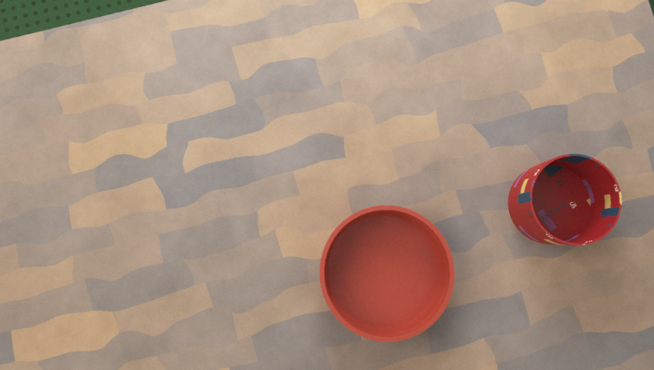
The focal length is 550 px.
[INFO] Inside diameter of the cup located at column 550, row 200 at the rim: 71 mm
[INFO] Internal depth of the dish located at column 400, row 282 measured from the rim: 33 mm
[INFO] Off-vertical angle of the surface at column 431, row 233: 6°
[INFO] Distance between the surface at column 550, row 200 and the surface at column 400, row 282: 152 mm
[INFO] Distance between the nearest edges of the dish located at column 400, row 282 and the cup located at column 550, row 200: 69 mm
